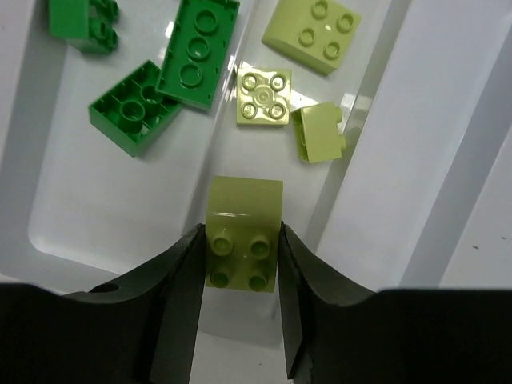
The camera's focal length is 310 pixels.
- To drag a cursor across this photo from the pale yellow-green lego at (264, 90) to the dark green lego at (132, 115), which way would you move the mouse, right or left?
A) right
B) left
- B) left
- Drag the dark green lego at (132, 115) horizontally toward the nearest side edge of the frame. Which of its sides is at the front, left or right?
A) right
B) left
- B) left
